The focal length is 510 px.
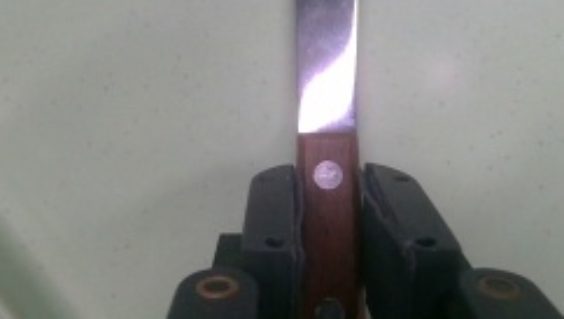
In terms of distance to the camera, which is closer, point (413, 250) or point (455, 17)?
point (413, 250)

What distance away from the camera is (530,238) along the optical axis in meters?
0.11

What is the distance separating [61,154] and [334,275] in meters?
0.07

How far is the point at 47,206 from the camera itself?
11.2 centimetres

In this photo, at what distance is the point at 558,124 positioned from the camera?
0.12m

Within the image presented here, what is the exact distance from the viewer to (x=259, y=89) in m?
0.12

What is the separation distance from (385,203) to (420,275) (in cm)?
1.6

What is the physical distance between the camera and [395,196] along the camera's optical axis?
0.284 ft

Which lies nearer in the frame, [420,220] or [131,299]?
[420,220]

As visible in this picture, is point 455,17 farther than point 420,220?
Yes

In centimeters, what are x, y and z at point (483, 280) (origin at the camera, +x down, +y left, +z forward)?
(1.7, -2.9, 7.1)

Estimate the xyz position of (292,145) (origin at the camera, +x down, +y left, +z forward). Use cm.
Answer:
(-0.3, -0.2, 9.7)

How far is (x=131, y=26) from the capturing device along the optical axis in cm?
11.9

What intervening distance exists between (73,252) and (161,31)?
0.178ft

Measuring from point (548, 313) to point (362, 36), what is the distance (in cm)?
7.0

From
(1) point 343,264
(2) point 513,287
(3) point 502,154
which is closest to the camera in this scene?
(2) point 513,287

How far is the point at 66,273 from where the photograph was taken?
109mm

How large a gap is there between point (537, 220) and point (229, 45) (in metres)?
0.08

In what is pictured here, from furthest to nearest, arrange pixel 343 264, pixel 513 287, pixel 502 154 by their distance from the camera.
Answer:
pixel 502 154
pixel 343 264
pixel 513 287

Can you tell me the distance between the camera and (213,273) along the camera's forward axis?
0.07m

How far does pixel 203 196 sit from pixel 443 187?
54mm

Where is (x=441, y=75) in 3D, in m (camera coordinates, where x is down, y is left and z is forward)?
(-0.019, -0.037, 0.117)

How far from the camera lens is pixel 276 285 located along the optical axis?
7.4cm
